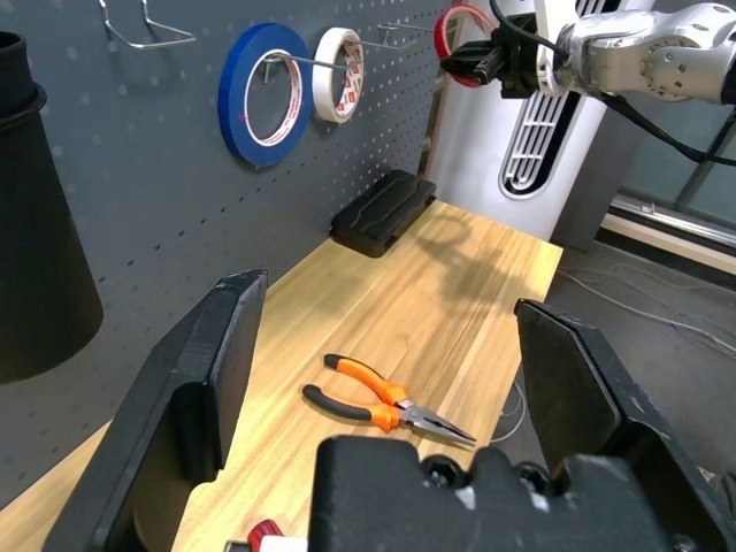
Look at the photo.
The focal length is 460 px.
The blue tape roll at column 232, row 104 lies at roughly 35.1 cm from the camera.
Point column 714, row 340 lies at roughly 142.6 cm from the camera.
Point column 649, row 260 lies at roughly 172.5 cm from the camera.
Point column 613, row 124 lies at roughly 137.9 cm from the camera.
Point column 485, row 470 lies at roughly 6.0 cm from the camera.
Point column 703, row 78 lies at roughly 32.5 cm from the camera.
